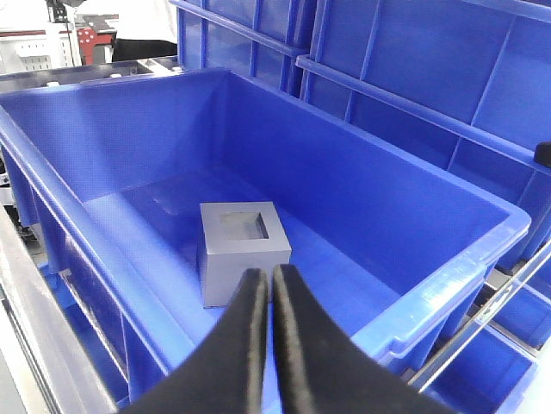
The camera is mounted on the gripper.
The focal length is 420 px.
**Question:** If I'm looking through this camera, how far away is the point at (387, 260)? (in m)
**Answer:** 0.52

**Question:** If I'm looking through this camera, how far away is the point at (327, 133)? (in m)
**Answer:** 0.54

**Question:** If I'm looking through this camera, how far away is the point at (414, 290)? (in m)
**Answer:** 0.29

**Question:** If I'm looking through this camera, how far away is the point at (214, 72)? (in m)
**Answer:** 0.64

